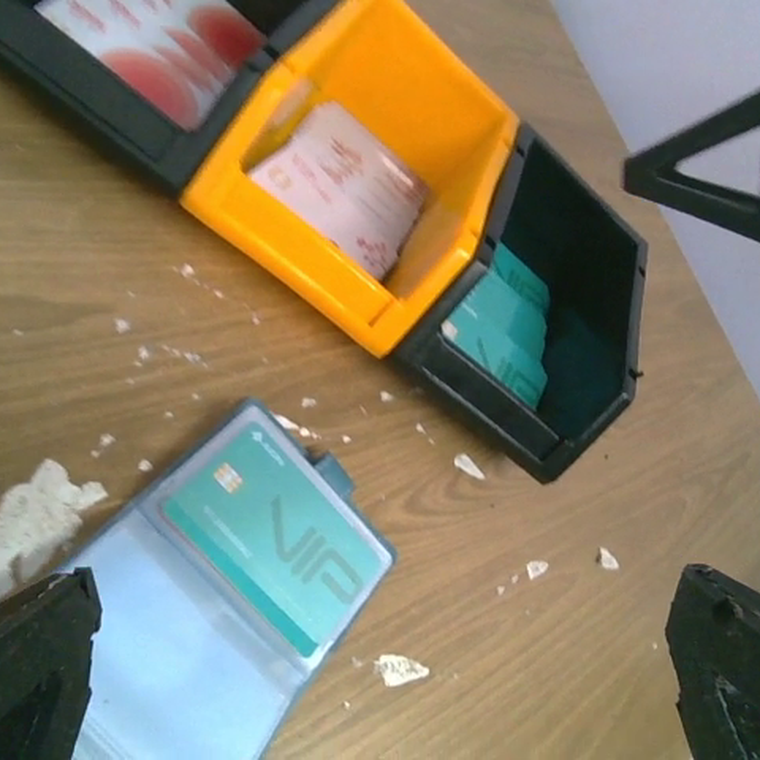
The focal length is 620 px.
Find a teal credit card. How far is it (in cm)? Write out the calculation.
Pixel: (257, 513)
Edge pixels: (207, 461), (353, 611)
Span in the image = √((353 − 207)² + (611 − 461)²) = 209 px
Actual span ≈ 8.8 cm
Depth = focal length × actual span / span in the image = 620 × 8.8 / 209 = 26.1 cm
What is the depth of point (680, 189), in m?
0.270
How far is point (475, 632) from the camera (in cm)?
31.3
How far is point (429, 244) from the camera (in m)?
0.331
